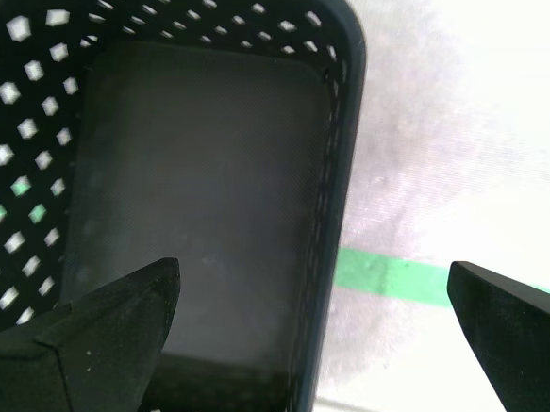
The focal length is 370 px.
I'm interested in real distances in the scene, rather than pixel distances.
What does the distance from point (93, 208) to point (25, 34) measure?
0.265 feet

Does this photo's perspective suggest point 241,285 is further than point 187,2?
Yes

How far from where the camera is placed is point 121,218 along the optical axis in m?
0.185

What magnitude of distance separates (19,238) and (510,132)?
0.227 m

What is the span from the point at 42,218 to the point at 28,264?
0.021m

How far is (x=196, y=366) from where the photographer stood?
0.604ft

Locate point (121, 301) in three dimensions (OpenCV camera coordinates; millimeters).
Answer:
(-32, 20, 76)

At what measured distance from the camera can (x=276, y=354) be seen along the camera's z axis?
0.593ft

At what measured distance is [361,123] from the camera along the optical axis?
0.176m

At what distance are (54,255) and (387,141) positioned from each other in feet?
0.563

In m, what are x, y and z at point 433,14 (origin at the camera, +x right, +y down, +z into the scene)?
(0.075, -0.091, 0.170)

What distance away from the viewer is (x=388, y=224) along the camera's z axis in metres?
0.176

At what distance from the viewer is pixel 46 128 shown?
0.164 meters

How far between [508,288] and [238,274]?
0.123 metres

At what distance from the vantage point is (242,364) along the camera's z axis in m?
0.182

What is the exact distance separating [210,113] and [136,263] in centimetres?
8.4

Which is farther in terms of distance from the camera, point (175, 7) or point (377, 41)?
point (377, 41)

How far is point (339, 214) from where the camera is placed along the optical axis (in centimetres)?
12.0

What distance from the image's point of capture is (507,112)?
0.169 metres

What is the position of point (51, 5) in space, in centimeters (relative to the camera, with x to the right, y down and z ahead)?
(-8.9, -8.0, 14.6)

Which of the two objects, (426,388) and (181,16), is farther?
(426,388)
